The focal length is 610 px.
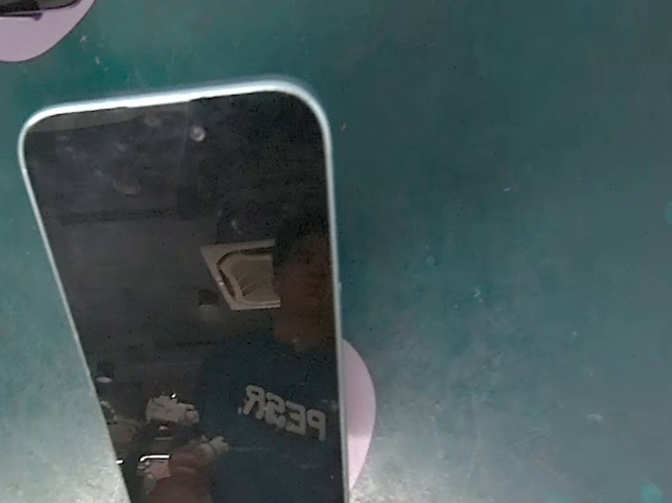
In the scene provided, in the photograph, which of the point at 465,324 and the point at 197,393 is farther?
the point at 465,324

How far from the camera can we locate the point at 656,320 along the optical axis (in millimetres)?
257

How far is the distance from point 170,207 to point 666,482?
22.0cm

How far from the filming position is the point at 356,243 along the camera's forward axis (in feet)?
0.861

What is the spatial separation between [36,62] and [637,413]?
0.948 feet

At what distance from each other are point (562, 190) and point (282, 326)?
5.99 inches

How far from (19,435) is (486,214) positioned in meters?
0.226

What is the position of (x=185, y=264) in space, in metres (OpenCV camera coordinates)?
(-0.036, 0.003, 0.144)

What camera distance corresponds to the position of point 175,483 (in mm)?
177

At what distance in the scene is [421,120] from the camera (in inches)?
10.44

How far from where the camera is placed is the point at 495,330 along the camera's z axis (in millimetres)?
258

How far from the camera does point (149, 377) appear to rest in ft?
0.521

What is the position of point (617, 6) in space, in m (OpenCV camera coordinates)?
(0.103, -0.085, 0.266)

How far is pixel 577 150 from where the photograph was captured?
10.33 inches

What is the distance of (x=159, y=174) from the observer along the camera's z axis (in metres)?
0.135

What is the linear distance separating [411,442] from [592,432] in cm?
6.8

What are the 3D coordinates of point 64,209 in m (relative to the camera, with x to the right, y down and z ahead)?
(-0.064, -0.009, 0.138)

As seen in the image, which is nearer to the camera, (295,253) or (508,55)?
(295,253)

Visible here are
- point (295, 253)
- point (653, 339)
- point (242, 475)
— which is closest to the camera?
point (295, 253)

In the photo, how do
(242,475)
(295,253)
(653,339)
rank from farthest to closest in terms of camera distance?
(653,339) > (242,475) > (295,253)

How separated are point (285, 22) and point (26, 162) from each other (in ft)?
0.527

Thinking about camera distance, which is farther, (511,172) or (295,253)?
(511,172)

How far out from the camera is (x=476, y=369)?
0.257 metres
